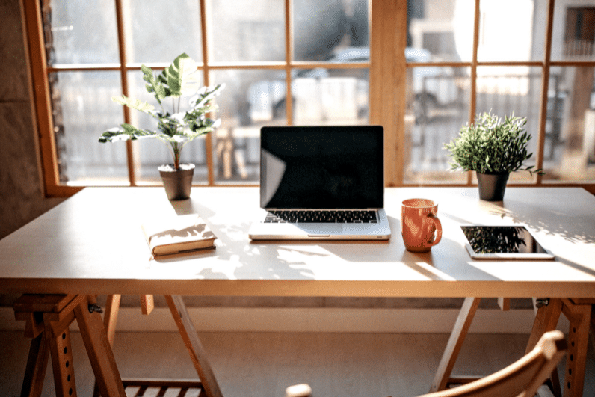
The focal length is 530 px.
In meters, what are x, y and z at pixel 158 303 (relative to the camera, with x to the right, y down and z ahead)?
(-0.71, 0.53, 2.71)

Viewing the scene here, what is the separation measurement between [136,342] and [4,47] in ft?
4.92

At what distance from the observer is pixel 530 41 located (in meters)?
2.33

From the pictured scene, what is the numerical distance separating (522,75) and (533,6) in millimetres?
291

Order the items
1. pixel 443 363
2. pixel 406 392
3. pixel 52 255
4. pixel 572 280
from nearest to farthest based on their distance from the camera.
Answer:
1. pixel 572 280
2. pixel 52 255
3. pixel 443 363
4. pixel 406 392

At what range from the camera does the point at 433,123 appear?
245 cm

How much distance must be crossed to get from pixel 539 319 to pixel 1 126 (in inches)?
94.4

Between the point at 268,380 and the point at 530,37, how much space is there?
188 cm

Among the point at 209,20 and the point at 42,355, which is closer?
the point at 42,355

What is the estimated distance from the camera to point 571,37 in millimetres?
2326

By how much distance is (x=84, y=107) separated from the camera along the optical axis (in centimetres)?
253

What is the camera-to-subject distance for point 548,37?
2299 mm

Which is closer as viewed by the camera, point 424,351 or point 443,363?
point 443,363

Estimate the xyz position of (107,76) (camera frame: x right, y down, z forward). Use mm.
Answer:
(-879, -563, 2476)

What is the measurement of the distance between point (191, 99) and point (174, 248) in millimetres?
778

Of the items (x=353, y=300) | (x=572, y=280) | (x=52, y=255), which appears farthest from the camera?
(x=353, y=300)

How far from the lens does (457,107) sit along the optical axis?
2.43 meters

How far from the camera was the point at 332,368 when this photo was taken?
2384 mm

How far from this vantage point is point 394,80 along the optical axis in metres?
2.39

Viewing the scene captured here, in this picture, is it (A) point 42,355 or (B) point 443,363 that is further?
(B) point 443,363

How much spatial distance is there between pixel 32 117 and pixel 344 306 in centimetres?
174

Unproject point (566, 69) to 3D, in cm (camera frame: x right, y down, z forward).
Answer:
(120, -58, 235)

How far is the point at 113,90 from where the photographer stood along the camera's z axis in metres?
2.49
